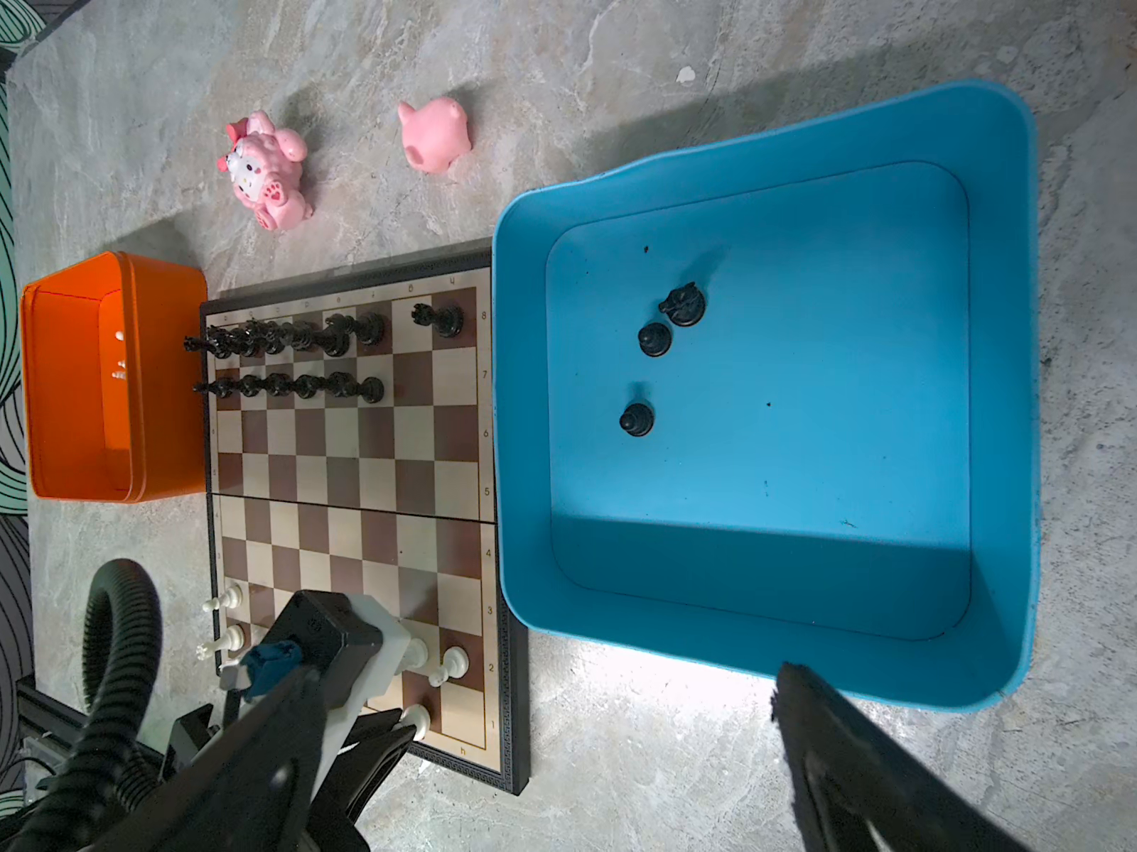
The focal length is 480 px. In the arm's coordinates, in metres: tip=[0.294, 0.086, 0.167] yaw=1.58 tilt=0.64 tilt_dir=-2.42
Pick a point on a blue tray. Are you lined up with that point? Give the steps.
Blue tray: pixel (1000, 368)
Where the gripper would land if lowered vertically: (683, 530)
Gap right in the picture ≈ 0.109 m
Gap up in the picture ≈ 0.066 m
Picture right, in the arm's axes = (cos(yaw), sin(yaw)) = (cos(1.58), sin(1.58)) = (-0.009, 1.000)
Picture up, in the arm's axes = (-sin(yaw), cos(yaw)) = (-1.000, -0.009)
Move = gap right × picture right + gap up × picture up = 0.109 × (-0.009, 1.000) + 0.066 × (-1.000, -0.009) = (-0.067, 0.108) m
Goal = tip + move = (0.294, 0.086) + (-0.067, 0.108) = (0.227, 0.194) m
Length of the move = √((-0.067)² + 0.108²) = 0.127 m
Lined up (within 0.02 m)? 0.127 ≥ 0.02, so no
